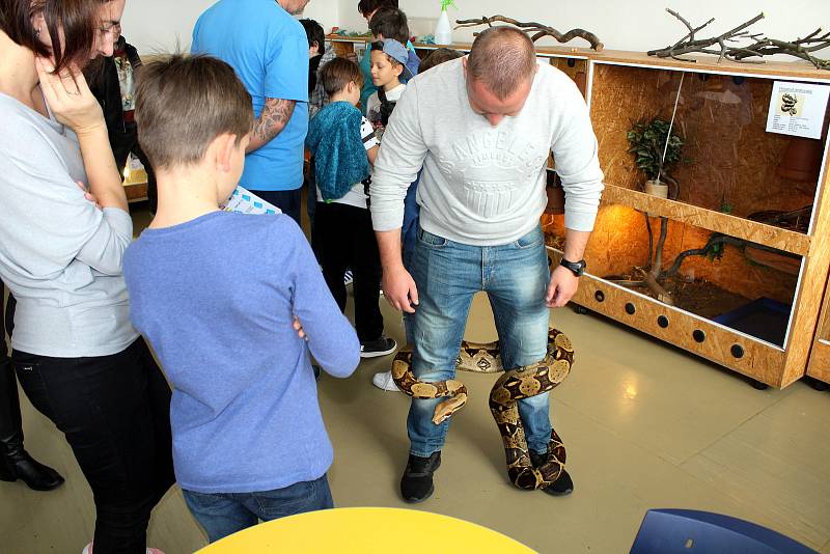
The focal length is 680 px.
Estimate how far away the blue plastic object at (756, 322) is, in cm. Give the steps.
Edge pixels: (714, 318), (783, 345)
True size ~ 36.9 cm
Size in pixels = sqrt((783 - 714)**2 + (345 - 318)**2) = 74 px
Distance = focal length * true size / size in pixels = 680 * 36.9 / 74 = 339.1 cm
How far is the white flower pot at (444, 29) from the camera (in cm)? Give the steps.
Edge pixels: (444, 10), (443, 45)
True size ~ 25.9 cm
Size in pixels = sqrt((444 - 443)**2 + (45 - 10)**2) = 35 px
Distance = focal length * true size / size in pixels = 680 * 25.9 / 35 = 503.2 cm
